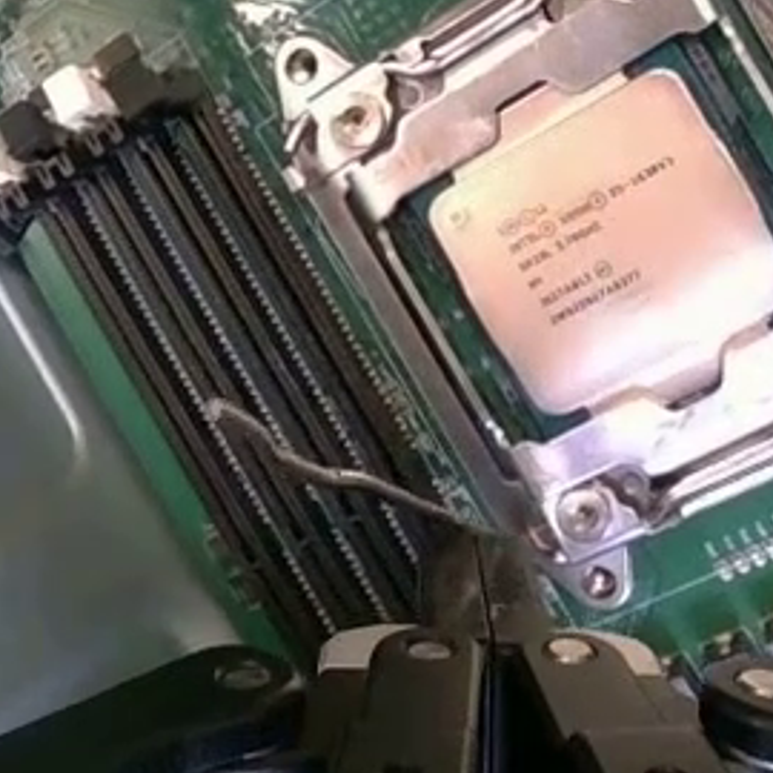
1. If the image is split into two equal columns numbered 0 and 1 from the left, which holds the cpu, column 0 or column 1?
Column 1
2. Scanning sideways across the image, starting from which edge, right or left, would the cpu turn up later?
Left
